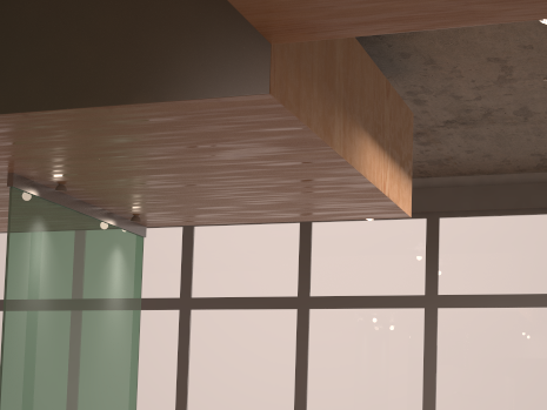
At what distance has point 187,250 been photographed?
8565 millimetres

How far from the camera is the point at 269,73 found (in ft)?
12.0

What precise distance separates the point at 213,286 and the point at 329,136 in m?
4.31

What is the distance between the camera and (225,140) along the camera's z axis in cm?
425

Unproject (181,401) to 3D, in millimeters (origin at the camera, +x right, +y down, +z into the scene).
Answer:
(-745, 1584, 8310)

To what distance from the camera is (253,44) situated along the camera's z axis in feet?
12.2

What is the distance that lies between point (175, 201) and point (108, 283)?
0.67m

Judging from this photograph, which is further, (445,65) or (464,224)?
(464,224)

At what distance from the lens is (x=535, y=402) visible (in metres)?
7.34

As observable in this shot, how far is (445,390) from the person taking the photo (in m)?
7.58

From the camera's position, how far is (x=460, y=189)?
7.83 m

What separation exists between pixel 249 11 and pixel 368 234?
479 centimetres

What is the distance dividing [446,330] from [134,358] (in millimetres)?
2715

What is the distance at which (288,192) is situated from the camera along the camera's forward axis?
5.12 metres

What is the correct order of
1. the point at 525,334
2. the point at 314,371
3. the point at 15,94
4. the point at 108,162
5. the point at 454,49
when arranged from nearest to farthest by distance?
the point at 15,94 → the point at 108,162 → the point at 454,49 → the point at 525,334 → the point at 314,371

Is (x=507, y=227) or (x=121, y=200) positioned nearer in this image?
(x=121, y=200)

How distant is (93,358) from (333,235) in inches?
120

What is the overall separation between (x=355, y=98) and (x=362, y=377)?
12.0 ft

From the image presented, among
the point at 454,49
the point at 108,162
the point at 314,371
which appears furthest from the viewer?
the point at 314,371

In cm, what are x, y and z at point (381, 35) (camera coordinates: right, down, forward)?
(53, -82, 521)

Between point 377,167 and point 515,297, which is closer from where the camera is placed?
point 377,167

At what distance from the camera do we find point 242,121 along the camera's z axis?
3986 mm

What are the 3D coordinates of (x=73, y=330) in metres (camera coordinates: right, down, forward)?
(-1.03, 0.65, 5.36)
